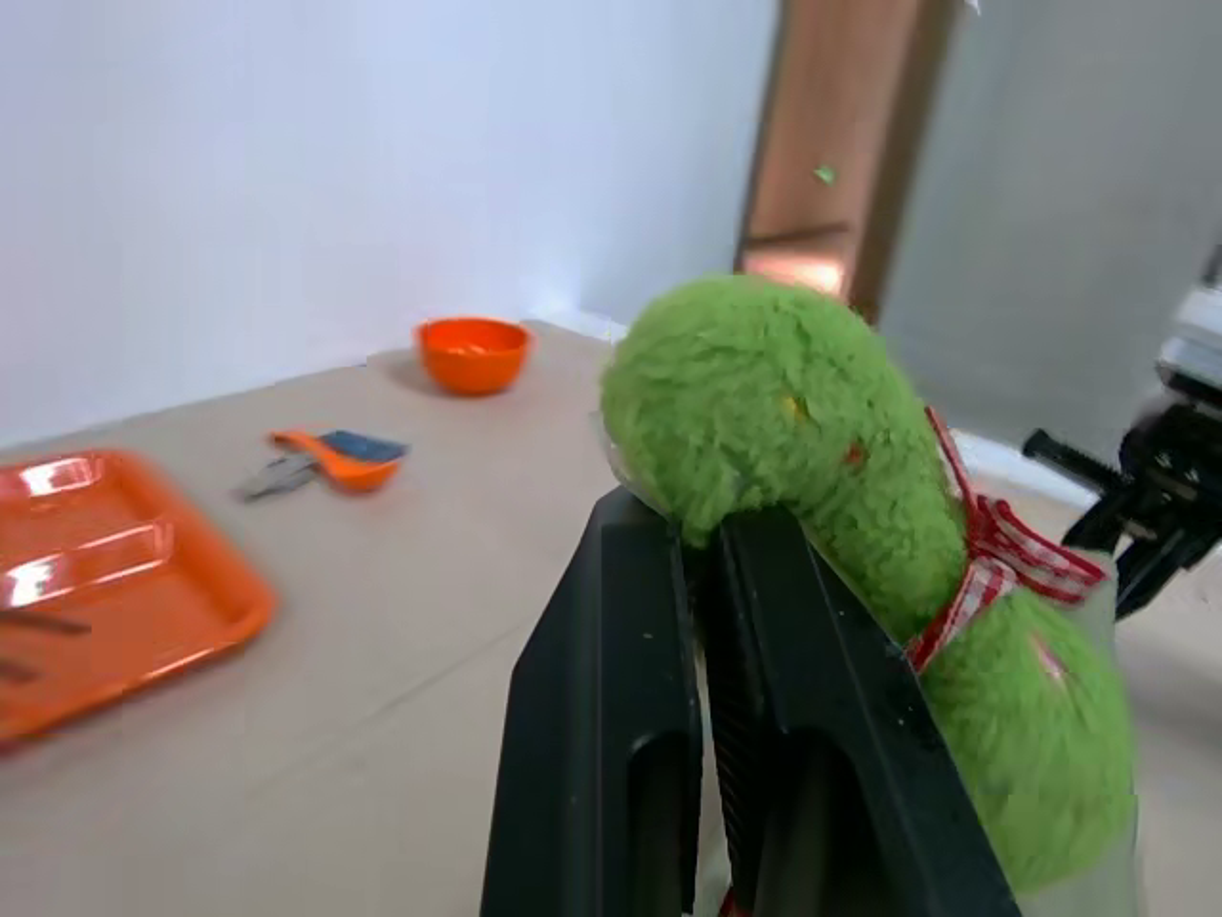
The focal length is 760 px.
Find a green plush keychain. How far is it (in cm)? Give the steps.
Pixel: (839, 497)
Edges: (661, 296), (1136, 806)
Apparent size = √((1136 - 661)² + (806 - 296)²) = 697 px
Physical size ≈ 8.8 cm
Distance = focal length · physical size / apparent size = 760 · 8.8 / 697 = 9.6 cm
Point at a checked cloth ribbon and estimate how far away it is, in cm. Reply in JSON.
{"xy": [995, 547], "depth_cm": 9.9}
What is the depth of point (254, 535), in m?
0.458
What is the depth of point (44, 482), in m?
0.460
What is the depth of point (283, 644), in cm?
37.7
